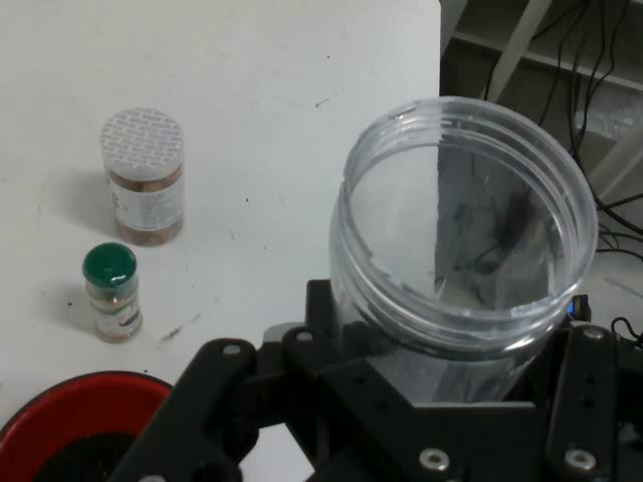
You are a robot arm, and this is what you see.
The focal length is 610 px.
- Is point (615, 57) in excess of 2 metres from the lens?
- no
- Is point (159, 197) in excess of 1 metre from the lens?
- no
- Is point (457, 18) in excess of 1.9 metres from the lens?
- no
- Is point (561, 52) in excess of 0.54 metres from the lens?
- yes
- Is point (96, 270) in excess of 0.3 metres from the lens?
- yes
